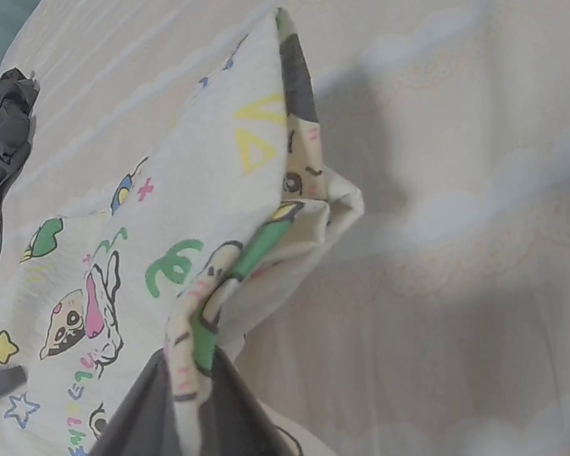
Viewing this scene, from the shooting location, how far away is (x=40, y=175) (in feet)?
1.015

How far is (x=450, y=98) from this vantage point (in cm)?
12.2

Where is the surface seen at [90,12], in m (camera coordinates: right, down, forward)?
(-0.299, -0.354, 0.386)

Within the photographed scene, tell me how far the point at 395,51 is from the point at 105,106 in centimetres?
25.4

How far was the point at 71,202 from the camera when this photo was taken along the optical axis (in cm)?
24.8

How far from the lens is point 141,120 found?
8.65 inches

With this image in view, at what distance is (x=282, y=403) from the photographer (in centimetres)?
12.6

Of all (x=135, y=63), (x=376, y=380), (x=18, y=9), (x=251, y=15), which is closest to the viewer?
(x=376, y=380)

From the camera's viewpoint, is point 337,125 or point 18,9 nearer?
point 337,125

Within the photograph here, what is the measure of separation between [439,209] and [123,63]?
0.965 feet

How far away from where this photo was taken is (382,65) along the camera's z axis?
0.137m

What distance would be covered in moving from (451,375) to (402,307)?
0.090 ft

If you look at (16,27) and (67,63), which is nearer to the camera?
(67,63)

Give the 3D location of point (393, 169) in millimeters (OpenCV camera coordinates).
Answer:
(43, -21, 128)

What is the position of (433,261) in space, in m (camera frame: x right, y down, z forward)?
(0.052, 0.012, 0.115)

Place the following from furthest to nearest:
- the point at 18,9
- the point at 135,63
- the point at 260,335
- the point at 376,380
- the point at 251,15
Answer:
1. the point at 18,9
2. the point at 135,63
3. the point at 251,15
4. the point at 260,335
5. the point at 376,380

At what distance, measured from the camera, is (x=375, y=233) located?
0.125 m

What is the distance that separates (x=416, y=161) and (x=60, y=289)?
8.23 inches

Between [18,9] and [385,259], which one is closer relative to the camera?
[385,259]

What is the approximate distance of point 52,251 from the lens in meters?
0.175

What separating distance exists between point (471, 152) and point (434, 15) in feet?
0.217

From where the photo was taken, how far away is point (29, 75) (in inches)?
19.55
